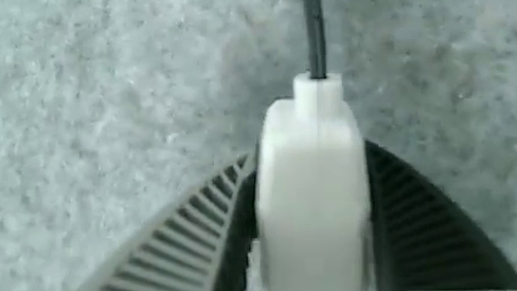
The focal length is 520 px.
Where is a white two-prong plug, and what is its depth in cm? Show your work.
Position in the image: (309, 124)
Endpoints: (255, 210), (370, 210)
Size in pixels = 370 - 255 = 115 px
Real size ≈ 2.3 cm
Depth = focal length · real size / size in pixels = 520 · 2.3 / 115 = 10.4 cm
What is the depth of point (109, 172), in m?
0.179
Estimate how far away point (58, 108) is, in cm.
19.1
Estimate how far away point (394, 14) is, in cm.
14.1
